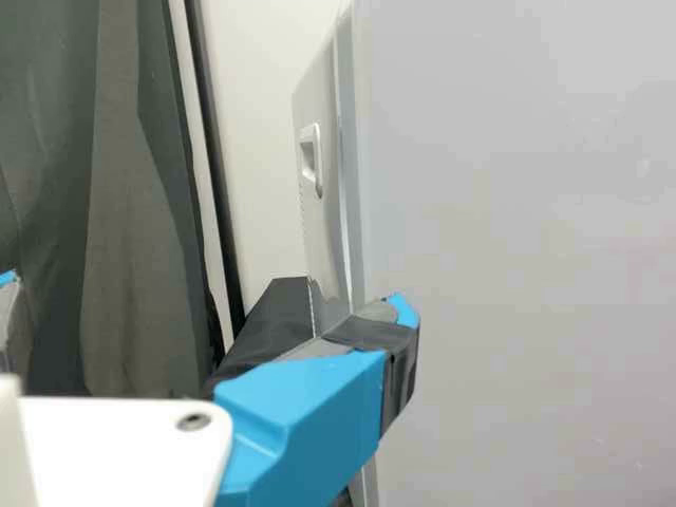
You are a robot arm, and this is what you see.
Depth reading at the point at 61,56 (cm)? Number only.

58.1

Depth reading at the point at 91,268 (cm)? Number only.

64.0

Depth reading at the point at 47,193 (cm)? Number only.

63.1

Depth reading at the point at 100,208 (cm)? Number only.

61.1

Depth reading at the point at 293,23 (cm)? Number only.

55.1

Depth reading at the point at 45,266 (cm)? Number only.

65.9

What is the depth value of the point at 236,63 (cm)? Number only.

57.1

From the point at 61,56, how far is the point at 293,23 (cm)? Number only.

28.6

